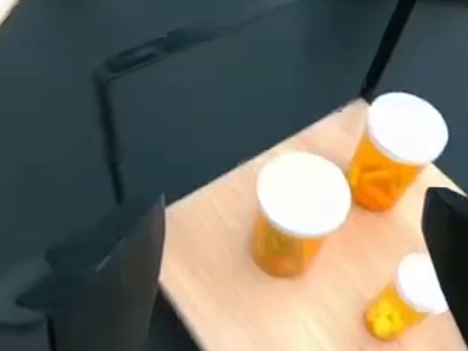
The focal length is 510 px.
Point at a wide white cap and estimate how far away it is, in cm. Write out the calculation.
Location: (417, 283)
Edges: (408, 256), (427, 312)
Apparent size = sqrt((427 - 408)^2 + (312 - 256)^2) = 59 px
Actual size: about 2.5 cm
Distance = focal length * actual size / apparent size = 510 * 2.5 / 59 = 21.6 cm
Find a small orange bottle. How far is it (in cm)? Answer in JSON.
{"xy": [406, 134], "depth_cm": 27.7}
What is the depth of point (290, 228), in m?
0.235
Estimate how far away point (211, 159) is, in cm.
38.5
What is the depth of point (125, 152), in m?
0.382
